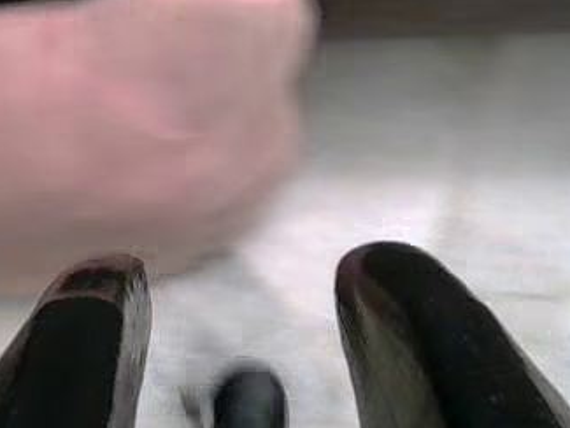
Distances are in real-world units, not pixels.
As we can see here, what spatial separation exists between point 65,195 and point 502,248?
434mm

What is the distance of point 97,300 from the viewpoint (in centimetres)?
7.5

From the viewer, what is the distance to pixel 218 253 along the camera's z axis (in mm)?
673

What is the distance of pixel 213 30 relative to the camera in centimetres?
39.6

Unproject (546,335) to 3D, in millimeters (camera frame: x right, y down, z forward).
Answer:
(236, 111, 689)

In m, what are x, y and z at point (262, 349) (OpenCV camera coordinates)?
(-0.022, 0.125, 0.661)

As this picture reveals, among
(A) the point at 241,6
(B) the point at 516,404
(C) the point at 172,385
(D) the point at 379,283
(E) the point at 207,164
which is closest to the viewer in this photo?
(B) the point at 516,404

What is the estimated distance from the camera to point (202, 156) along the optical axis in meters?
0.47

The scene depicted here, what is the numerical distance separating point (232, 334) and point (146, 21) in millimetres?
350

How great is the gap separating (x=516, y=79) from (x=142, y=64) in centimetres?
51.2

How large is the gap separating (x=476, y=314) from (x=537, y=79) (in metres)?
0.78

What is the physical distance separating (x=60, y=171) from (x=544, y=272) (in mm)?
474

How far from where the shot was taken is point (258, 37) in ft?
1.35

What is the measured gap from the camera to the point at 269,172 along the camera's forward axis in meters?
0.55

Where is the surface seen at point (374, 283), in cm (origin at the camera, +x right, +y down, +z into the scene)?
(1.1, 0.8, 8.8)

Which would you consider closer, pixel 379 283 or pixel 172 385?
pixel 379 283

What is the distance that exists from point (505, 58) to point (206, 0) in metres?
0.51

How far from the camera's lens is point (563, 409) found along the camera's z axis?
2.70 inches

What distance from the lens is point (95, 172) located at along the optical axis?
1.449ft

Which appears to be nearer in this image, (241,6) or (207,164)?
(241,6)

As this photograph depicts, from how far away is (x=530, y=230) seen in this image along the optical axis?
2.346 ft

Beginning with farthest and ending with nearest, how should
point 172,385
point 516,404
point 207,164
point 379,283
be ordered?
point 172,385 → point 207,164 → point 379,283 → point 516,404

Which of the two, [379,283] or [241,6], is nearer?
[379,283]
